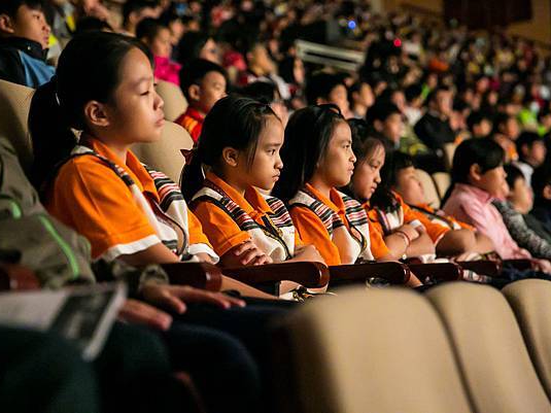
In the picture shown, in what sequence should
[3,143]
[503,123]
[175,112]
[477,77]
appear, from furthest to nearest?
[477,77], [503,123], [175,112], [3,143]

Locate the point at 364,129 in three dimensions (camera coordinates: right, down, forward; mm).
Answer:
(293, -255, 2698)

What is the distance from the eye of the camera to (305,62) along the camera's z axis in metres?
7.79

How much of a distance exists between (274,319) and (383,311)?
18 cm

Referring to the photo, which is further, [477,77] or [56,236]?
[477,77]

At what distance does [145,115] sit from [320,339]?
0.79 meters

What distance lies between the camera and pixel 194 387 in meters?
0.92

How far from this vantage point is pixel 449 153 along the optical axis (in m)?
4.60

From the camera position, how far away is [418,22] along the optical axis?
492 inches

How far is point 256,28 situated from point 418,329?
19.7ft

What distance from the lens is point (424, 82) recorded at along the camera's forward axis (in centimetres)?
770

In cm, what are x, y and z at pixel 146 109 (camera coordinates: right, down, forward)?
(-25, -19, 161)

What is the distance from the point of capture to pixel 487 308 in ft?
4.63

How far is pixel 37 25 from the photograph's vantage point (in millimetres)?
2639

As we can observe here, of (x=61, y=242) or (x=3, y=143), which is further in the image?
(x=3, y=143)

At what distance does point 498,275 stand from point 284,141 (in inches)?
33.7

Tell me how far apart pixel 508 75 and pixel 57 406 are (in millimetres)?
10174

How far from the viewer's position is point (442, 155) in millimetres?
4759

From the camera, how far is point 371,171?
2.64m

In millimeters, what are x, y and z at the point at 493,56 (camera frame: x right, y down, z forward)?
(3039, -2093, 11373)

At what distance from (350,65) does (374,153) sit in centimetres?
590

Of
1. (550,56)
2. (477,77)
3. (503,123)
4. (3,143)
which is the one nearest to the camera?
(3,143)

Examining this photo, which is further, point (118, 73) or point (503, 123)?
point (503, 123)
